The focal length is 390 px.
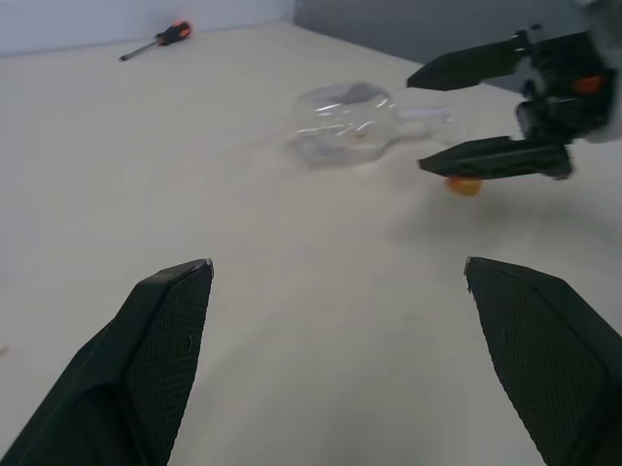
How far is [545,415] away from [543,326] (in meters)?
0.016

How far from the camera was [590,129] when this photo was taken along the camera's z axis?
22.5 cm

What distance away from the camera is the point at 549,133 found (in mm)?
230

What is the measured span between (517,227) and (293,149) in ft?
0.691

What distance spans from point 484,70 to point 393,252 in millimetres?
144

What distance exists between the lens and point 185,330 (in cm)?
8.1

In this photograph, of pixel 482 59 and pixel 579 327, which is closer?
pixel 579 327

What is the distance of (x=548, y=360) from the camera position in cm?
6.9

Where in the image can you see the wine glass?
(345, 120)

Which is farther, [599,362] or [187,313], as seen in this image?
[187,313]

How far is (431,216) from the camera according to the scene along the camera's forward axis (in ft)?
1.021

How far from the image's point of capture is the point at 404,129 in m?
0.422

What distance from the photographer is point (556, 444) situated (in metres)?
0.066

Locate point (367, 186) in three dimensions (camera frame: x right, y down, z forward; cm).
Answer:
(5.0, -4.3, 33.8)

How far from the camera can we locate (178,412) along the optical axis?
0.076 m

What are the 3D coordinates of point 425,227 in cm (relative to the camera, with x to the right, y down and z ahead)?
(8.9, -0.6, 29.9)

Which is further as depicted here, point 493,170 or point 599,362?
point 493,170
